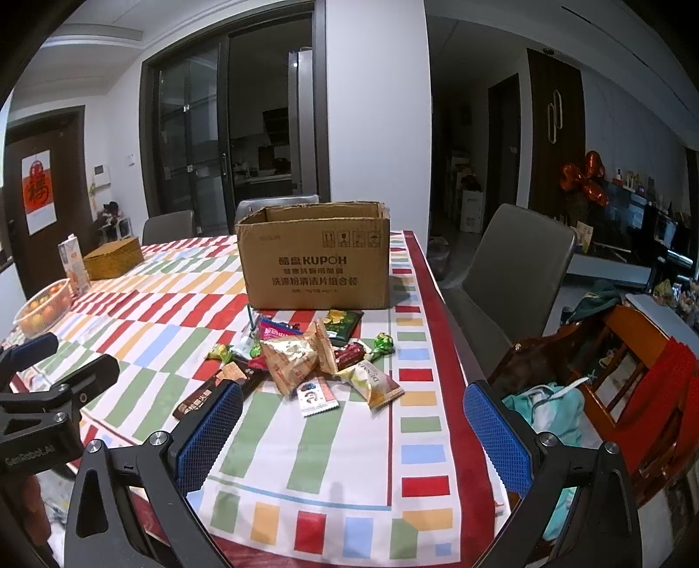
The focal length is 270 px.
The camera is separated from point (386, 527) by 151 millimeters.
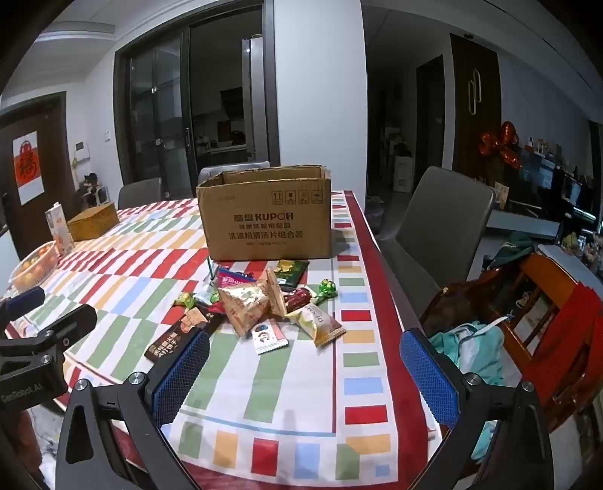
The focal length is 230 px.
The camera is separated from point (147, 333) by 271 millimeters.
